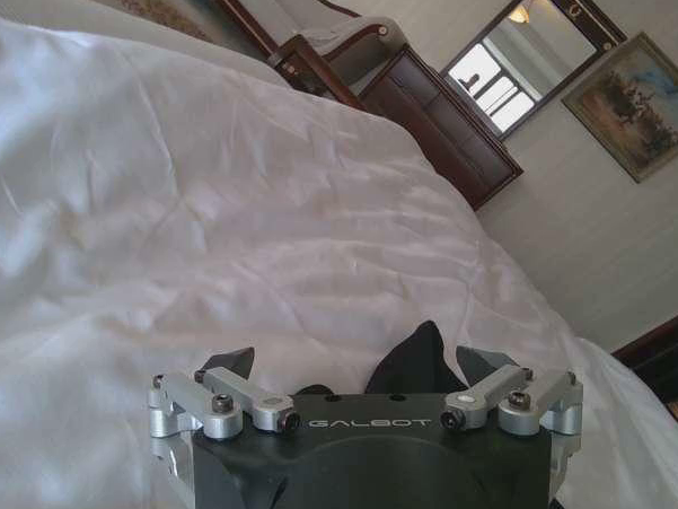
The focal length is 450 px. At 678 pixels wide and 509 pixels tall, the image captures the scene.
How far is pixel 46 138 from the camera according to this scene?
0.247 m

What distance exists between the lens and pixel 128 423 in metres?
0.202

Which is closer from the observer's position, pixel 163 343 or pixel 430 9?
pixel 163 343

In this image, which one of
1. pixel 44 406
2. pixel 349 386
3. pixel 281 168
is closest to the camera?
pixel 44 406

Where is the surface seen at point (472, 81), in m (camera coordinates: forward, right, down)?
(3.197, 0.954, -1.240)

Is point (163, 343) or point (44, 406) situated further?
point (163, 343)

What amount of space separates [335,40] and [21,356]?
2956mm

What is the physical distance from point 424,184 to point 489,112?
7.728 feet

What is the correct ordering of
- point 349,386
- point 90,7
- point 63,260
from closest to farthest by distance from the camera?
point 63,260 → point 349,386 → point 90,7

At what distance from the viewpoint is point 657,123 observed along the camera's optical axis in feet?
9.707

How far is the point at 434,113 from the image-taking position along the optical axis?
9.568 feet

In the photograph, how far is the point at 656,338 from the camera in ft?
10.257

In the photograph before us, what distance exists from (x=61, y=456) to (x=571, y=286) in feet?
12.046

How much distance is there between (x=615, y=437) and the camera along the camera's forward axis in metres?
0.862

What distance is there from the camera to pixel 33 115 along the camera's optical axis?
0.244 metres

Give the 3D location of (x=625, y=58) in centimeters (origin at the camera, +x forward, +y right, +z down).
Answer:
(292.0, 187.5, -128.7)

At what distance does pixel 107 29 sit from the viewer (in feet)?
2.758

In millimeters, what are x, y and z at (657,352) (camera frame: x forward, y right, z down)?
(3096, 2204, 680)

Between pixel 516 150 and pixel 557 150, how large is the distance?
278mm

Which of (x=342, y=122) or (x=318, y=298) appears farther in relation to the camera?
(x=342, y=122)

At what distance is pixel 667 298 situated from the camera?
3.183m

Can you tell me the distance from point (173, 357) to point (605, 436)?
86.0 cm

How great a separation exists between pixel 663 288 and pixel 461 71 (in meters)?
2.109
